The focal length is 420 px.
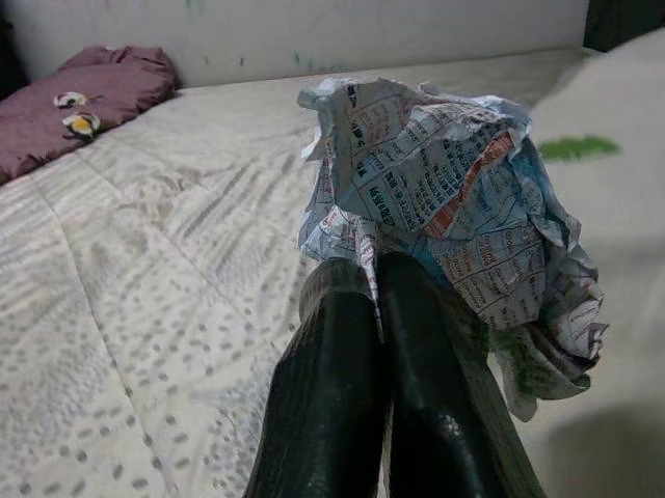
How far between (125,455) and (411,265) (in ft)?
0.803

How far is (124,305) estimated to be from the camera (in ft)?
1.271

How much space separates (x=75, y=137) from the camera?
93.6cm

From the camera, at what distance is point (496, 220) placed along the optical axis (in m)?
0.112

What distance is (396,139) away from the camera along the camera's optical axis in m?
0.107

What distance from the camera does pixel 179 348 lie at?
1.073 feet

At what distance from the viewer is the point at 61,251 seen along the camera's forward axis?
1.648ft

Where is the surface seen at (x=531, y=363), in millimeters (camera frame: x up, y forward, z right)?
(-34, 124, 58)

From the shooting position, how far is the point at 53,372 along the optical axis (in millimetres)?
322

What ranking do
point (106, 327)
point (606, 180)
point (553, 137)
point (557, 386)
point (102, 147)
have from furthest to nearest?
point (102, 147) → point (106, 327) → point (553, 137) → point (606, 180) → point (557, 386)

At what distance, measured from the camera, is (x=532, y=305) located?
4.49 inches

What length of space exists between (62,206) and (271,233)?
372 mm

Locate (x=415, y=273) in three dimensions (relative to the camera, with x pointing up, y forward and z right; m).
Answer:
(-0.005, 0.085, 0.017)

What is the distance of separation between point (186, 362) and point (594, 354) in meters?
0.270

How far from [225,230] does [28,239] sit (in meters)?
0.271

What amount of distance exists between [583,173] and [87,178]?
2.481ft

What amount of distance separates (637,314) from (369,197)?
0.116 m

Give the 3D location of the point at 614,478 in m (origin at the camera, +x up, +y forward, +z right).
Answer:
(-0.079, 0.146, 0.097)

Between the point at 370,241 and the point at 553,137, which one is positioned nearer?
the point at 370,241

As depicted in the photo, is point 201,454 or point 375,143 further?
point 201,454

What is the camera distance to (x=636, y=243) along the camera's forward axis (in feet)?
0.533

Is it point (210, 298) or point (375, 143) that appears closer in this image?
point (375, 143)

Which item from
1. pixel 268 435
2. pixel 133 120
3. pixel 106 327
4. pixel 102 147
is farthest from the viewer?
pixel 133 120
